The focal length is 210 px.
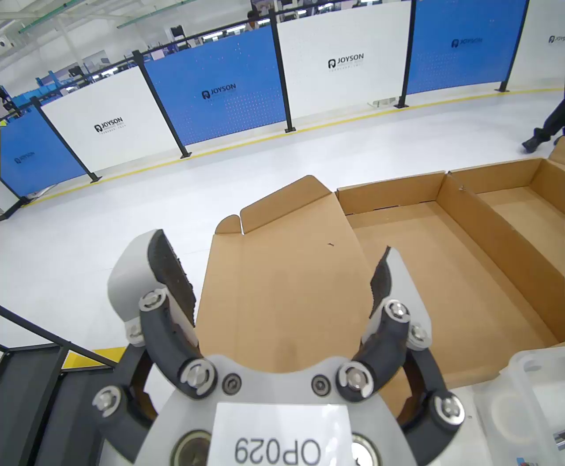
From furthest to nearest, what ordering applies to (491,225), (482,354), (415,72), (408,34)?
1. (415,72)
2. (408,34)
3. (491,225)
4. (482,354)

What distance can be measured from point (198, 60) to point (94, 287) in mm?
2458

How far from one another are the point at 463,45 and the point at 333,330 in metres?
3.505

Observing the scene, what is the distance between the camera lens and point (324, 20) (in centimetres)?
189.3

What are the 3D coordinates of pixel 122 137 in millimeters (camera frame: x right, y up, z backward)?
(-2093, 1378, -2784)

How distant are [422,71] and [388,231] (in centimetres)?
301.7

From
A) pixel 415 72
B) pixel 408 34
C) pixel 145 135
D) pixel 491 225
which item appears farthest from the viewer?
pixel 145 135

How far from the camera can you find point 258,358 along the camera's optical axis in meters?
0.263

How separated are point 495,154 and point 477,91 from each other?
5.539 ft

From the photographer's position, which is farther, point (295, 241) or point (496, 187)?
point (496, 187)

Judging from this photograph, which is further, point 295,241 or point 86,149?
point 86,149

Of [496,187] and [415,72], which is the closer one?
[496,187]

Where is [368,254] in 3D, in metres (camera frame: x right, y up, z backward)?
(0.161, -0.028, -0.363)

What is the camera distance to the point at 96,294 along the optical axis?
4.666 feet

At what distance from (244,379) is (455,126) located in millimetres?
2839

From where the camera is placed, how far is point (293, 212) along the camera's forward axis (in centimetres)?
41.7

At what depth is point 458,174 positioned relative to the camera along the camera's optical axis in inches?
14.97

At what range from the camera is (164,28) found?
117.48 inches

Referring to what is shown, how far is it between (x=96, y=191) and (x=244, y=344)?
3412mm

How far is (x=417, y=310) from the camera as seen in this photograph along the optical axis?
86 millimetres

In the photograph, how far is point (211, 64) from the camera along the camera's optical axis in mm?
2230

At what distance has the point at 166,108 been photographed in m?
2.559

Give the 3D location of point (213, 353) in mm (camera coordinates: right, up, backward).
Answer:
(-83, -156, -282)
